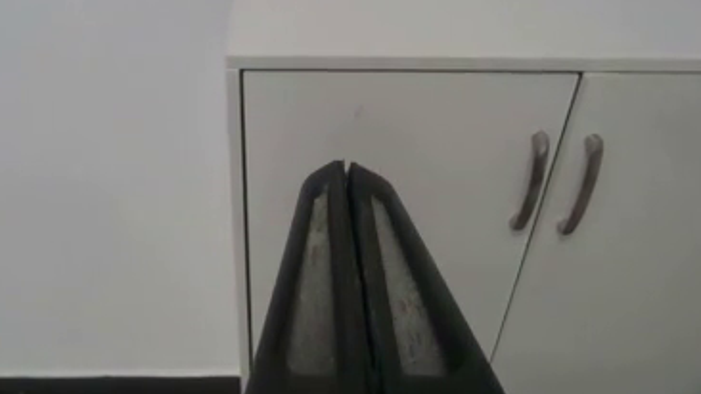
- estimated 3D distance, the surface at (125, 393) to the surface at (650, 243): 73.4cm
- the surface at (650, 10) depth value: 49.1cm
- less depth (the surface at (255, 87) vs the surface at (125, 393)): the surface at (255, 87)
